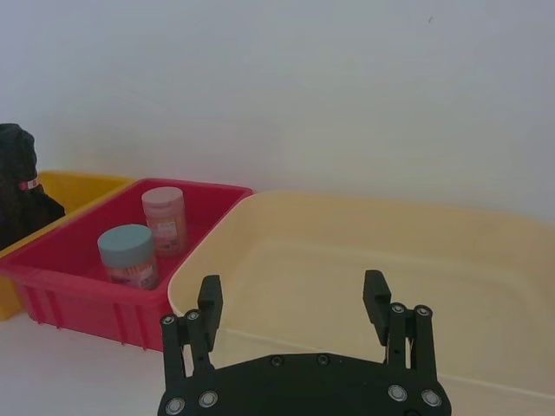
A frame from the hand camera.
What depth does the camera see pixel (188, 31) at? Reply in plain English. Pixel (188, 31) appears at a camera distance of 407 mm.
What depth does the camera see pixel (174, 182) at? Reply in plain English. Pixel (174, 182) appears at a camera distance of 497 mm.
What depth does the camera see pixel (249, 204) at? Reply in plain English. Pixel (249, 204) appears at a camera distance of 433 mm.
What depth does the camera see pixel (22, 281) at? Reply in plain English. Pixel (22, 281) appears at a camera distance of 301 mm.
